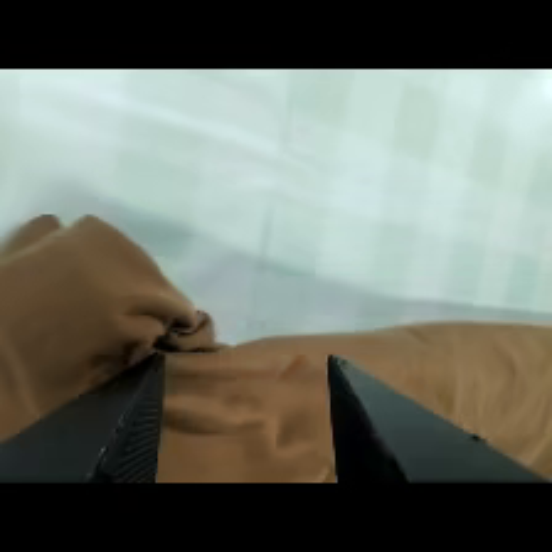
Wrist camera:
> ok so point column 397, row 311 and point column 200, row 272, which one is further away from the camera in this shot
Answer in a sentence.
I'd go with point column 397, row 311.
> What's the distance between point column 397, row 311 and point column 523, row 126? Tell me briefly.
approx 0.173 metres
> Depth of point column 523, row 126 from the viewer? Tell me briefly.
About 0.420 metres from the camera.
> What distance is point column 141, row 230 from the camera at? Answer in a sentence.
It's roughly 0.252 metres from the lens.
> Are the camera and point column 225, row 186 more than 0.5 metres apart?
nope
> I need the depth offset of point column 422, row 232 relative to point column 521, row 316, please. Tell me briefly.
About -0.087 metres.
